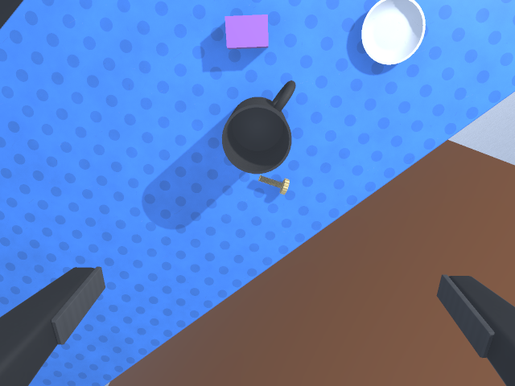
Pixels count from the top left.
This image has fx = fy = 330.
Input: Give the horizontal offset in the image from the fingertips to the block. Roughly is fine.
Output: Left by 1 in
Input: The distance from the gripper fingertips to the bowl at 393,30 is what? Roughly is fine.
Output: Around 17 in
Input: Is the mug less than 8 in from the gripper's fingertips?
Output: No
Input: vertical offset, wrist-cam image, gripper line to the block
Roughly is fine.
Output: Up by 4 in
Input: Robot self-check: advance 30 in in gripper direction; still short of the block?
Output: No
Input: With depth held fixed, what translation aligns the gripper with the point at 229,74? Roughly is fine.
Output: Left by 2 in; up by 2 in
Input: I'd like the distance from the camera to the bolt. Roughly is fine.
Output: Around 19 in
